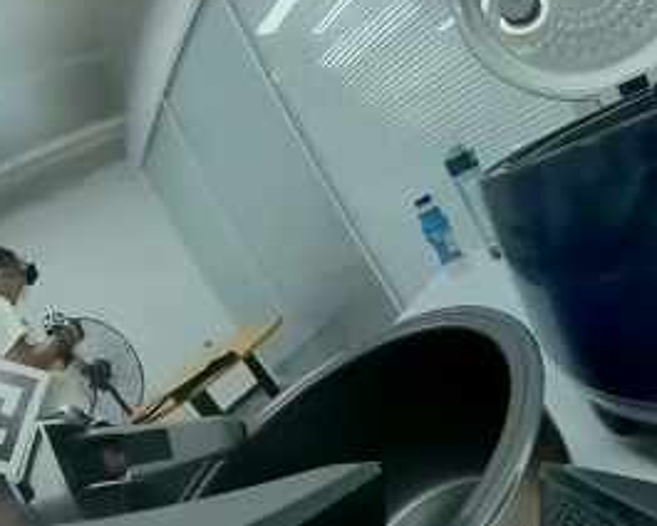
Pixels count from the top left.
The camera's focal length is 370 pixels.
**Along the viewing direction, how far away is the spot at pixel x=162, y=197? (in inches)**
136 in

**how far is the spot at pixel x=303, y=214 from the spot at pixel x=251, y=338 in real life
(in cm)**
68 cm

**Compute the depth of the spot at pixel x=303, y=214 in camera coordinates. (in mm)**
2013 mm

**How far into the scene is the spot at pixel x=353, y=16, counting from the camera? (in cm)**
125 cm

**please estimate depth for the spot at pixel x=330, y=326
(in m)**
2.40 m

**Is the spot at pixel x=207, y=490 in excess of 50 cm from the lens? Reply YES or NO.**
NO

